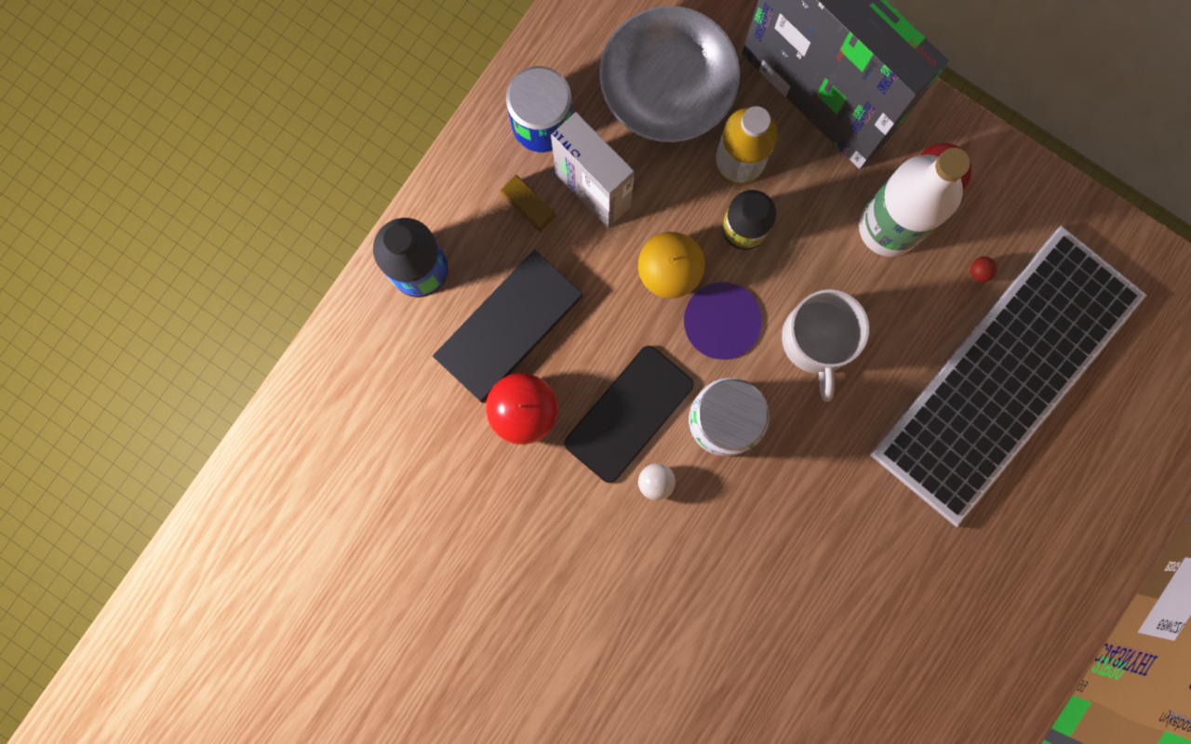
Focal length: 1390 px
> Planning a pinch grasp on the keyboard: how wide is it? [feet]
0.4 ft.
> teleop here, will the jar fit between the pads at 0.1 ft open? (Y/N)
N.
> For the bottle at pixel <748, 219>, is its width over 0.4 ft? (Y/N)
N.
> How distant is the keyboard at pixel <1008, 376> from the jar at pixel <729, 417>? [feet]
1.1 ft.
